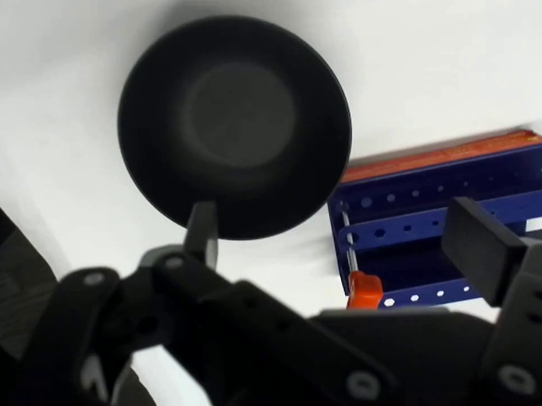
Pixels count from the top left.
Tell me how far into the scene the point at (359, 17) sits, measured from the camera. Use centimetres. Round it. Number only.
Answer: 34
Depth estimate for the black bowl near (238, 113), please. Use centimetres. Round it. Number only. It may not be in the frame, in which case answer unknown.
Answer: 37
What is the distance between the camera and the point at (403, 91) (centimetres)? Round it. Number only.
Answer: 37
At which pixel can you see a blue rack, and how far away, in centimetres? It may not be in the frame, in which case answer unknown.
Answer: (410, 226), 36cm
